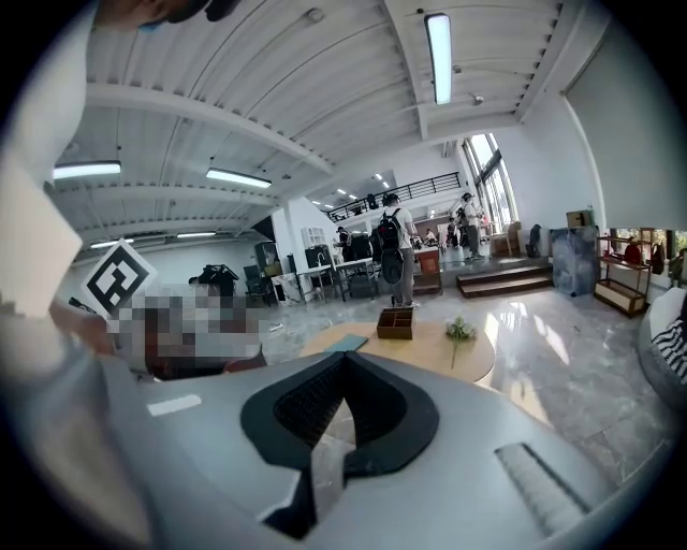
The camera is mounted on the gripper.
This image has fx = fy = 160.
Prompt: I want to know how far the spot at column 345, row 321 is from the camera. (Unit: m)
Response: 2.290m

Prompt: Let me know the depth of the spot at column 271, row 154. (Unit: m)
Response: 2.215m

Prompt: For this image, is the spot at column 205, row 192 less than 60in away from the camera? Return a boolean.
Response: false

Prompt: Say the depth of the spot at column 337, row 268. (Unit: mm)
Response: 3259mm

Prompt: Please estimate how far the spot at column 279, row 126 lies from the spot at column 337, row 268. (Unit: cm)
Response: 258.8cm

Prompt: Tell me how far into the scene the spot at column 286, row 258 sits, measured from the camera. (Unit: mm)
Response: 4520mm

